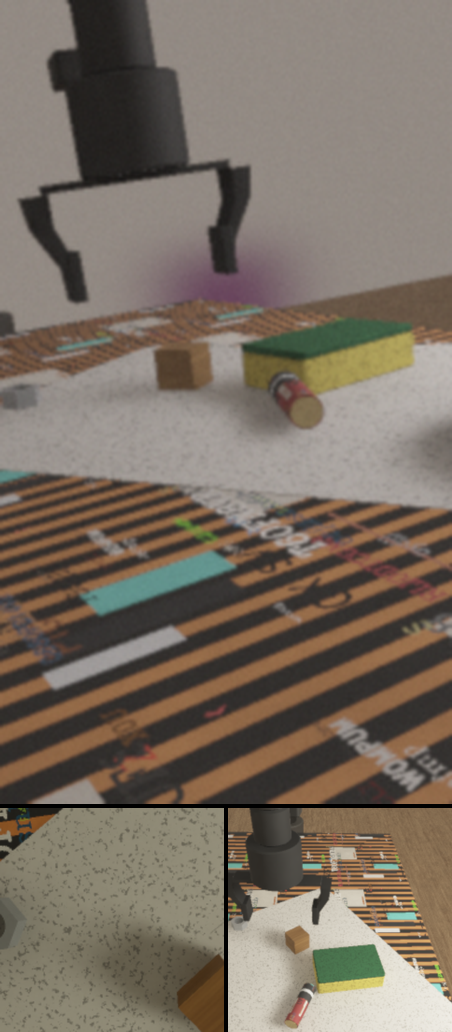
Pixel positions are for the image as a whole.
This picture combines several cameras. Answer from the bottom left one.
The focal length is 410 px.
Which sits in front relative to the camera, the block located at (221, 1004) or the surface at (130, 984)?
The block located at (221, 1004), I think.
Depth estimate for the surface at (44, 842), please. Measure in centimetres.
Roughly 22.4cm.
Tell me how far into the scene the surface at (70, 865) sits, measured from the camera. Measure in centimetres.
About 22.3cm.
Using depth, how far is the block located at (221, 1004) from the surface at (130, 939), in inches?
The distance is about 2.4in.
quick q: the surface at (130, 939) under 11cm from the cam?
nope
